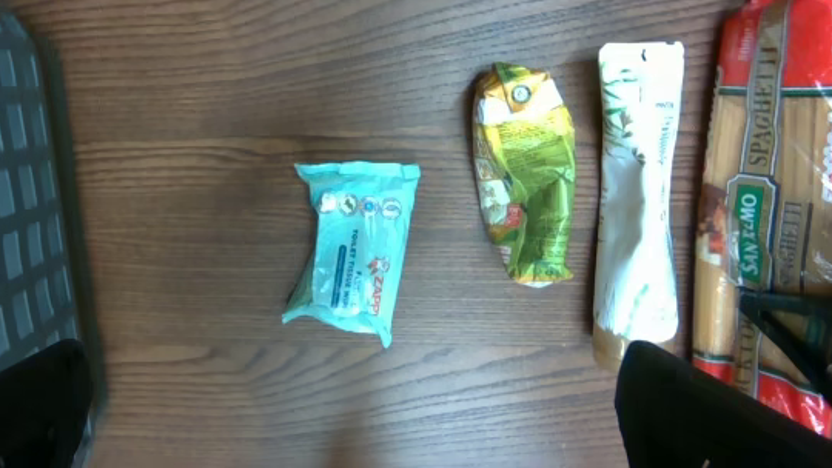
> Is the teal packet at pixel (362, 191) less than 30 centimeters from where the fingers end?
Yes.
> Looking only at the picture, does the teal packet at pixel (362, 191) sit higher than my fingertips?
Yes.
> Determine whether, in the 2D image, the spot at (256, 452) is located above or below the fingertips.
Below.
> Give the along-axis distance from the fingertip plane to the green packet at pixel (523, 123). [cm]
21.0
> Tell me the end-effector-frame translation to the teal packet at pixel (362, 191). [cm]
right 1.2; down 7.7; forward 23.6
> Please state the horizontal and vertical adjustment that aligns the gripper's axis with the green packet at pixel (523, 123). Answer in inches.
right 4.1; down 0.8
